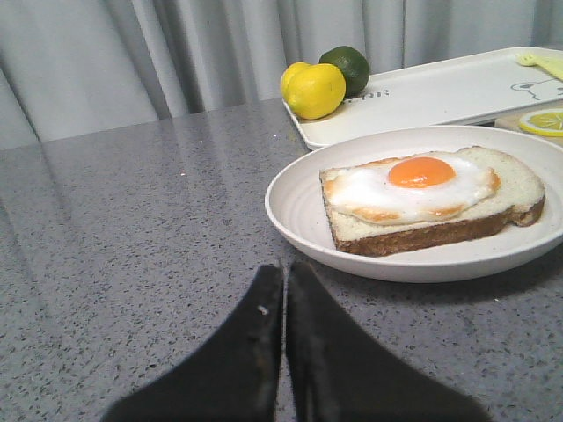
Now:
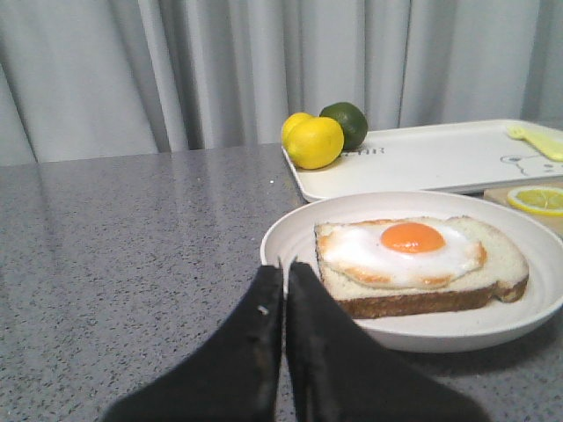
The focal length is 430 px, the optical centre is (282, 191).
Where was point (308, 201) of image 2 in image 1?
[311, 150]
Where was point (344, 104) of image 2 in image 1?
[343, 48]
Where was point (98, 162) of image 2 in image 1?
[100, 136]
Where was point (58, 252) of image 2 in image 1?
[68, 225]
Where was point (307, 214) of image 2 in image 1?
[312, 162]
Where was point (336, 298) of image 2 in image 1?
[345, 240]
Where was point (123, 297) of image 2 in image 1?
[134, 261]
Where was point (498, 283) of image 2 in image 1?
[513, 207]
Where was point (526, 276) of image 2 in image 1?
[542, 198]
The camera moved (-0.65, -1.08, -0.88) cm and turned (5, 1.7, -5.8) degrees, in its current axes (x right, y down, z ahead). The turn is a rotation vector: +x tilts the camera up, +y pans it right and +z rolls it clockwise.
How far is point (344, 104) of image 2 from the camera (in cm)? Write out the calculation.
Same point in image 1: (343, 48)
Lens distortion: small
Corrected for the turn = (343, 48) rotated by (-5, -1.7, 5.8) degrees = (341, 95)
Shift in y = 95 - 104 = -9 px, too small to triangulate
Estimated depth ≈ 61.7 cm
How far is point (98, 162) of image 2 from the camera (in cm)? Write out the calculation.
Same point in image 1: (100, 136)
Lens distortion: small
Corrected for the turn = (100, 136) rotated by (-5, -1.7, 5.8) degrees = (91, 155)
Shift in x = 91 - 98 = -7 px, too small to triangulate
Estimated depth ≈ 67.9 cm
